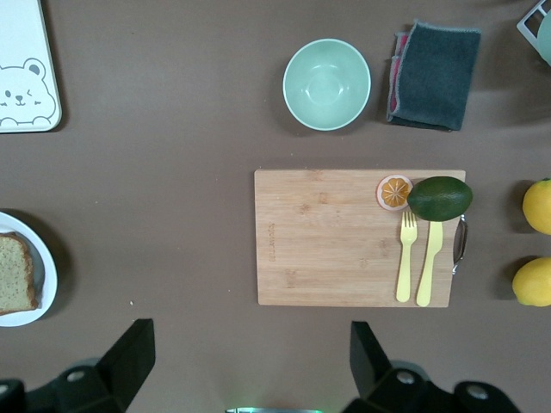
How far are you from the cutting board @ (330, 247)? Measure from the fingertips. Give it in cm. -> 40.5
